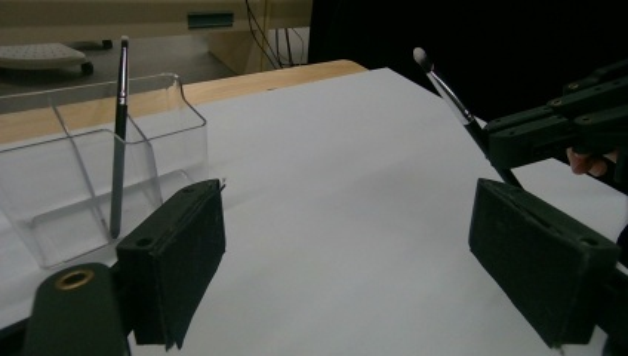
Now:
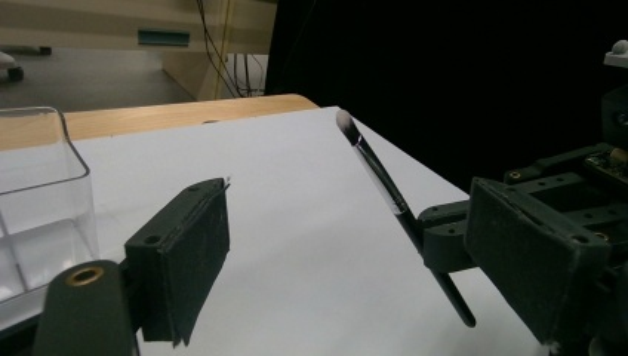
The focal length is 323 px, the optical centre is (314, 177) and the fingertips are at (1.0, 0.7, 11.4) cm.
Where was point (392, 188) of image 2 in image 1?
[459, 103]
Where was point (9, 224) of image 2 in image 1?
[158, 166]
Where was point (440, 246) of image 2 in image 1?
[504, 145]
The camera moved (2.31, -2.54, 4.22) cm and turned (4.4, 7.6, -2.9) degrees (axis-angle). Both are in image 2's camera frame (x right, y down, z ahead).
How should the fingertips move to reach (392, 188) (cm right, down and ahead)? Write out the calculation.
Match in image 1: (459, 103)
Lens distortion: small
Without the rotation = (459, 103) rotated by (-4.4, -7.6, 2.9) degrees = (411, 138)
Shift in y = 138 - 188 = -50 px
Pixels from centre = 138 - 177 = -39 px
Depth = (focal length * move down - pixels from centre * move ahead) / shift = (323 * (-2.54) - (-39) * 4.22) / (-50) = (-820.42 - (-164.58)) / (-50) = -655.84 / (-50) = 13.1 cm
Right of the camera = (x - centre x) * depth / focal length = (392 - 314) * 13.1 / 323 = 3.2 cm
Down from the camera = (y - centre y) * depth / focal length = (188 - 177) * 13.1 / 323 = 0.4 cm
Offset = (right, down, depth) - fingertips = (3.2, 0.4, 13.1) - (1.0, 0.7, 11.4) = (2.2, -0.3, 1.7) cm
Between the fingers? no
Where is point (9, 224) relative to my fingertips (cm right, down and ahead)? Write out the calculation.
Match in image 1: (158, 166)
Lens distortion: small
Without the rotation = (158, 166) rotated by (-4.4, -7.6, 2.9) degrees = (102, 181)
Shift in x = 102 - 9 = 93 px
Pixels from centre = 102 - 314 = -212 px
Depth = (focal length * move right - pixels from centre * move ahead) / shift = (323 * 2.31 - (-212) * 4.22) / 93 = (746.13 - (-894.64)) / 93 = 1640.77 / 93 = 17.6 cm
Right of the camera ~ -16.8 cm
Down from the camera ~ 2.6 cm
Offset = (right, down, depth) - fingertips = (-16.8, 2.6, 17.6) - (1.0, 0.7, 11.4) = (-17.8, 1.9, 6.2) cm
Between the fingers? no
